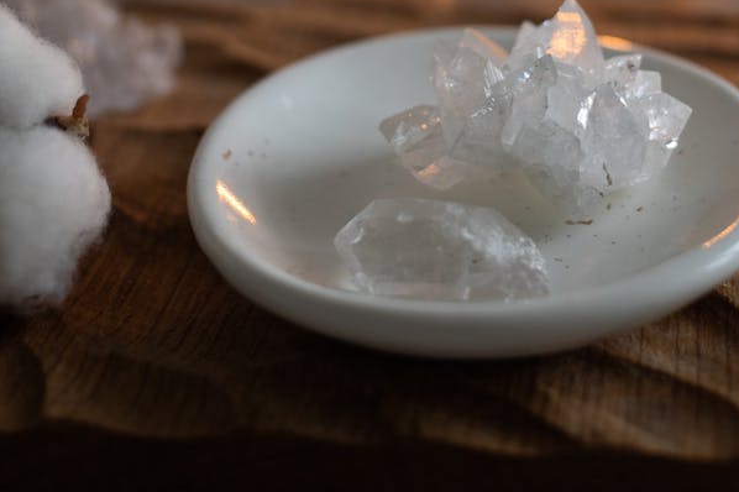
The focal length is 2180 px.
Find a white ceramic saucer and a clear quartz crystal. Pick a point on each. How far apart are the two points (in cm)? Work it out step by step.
White ceramic saucer: pixel (350, 163), depth: about 44.9 cm
Clear quartz crystal: pixel (544, 111), depth: about 42.1 cm
Gap in the image plane: about 4.1 cm
Depth gap = 44.9 - 42.1 = 2.8 cm
Distance = sqrt(gap in the image plane^2 + depth gap^2) = sqrt(4.1^2 + 2.8^2) = 5.0 cm
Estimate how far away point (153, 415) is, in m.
0.397
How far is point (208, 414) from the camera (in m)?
0.396
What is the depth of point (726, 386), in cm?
39.6
